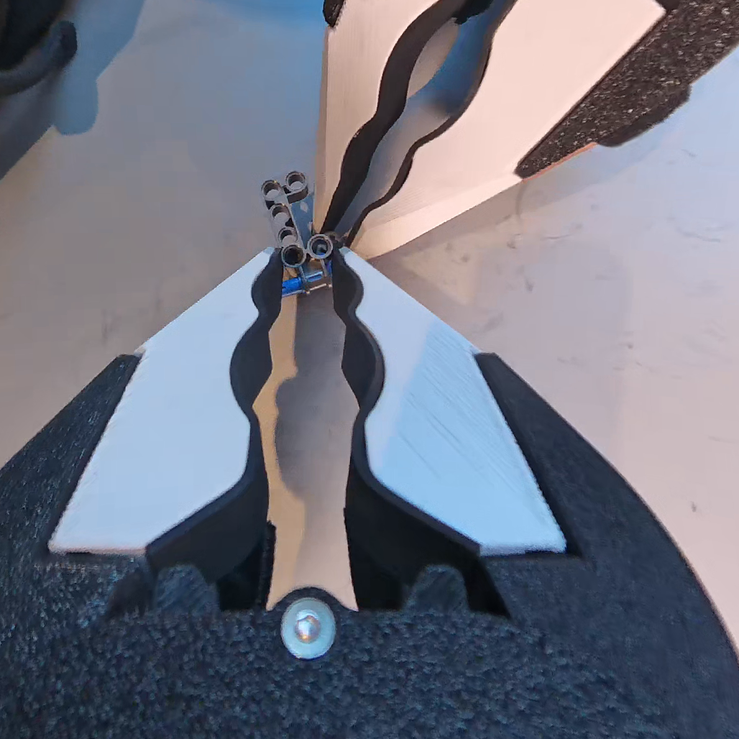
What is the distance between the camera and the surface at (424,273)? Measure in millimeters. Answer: 177 millimeters, roughly.
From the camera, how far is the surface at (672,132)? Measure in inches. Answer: The camera is 6.9 inches from the surface at (672,132).
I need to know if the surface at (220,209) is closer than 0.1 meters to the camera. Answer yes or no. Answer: no
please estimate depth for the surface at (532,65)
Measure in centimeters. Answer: Roughly 10.7 centimeters.
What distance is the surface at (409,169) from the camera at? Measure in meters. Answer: Somewhere near 0.131 meters.
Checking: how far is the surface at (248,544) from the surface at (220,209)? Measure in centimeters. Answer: Around 13.7 centimeters.
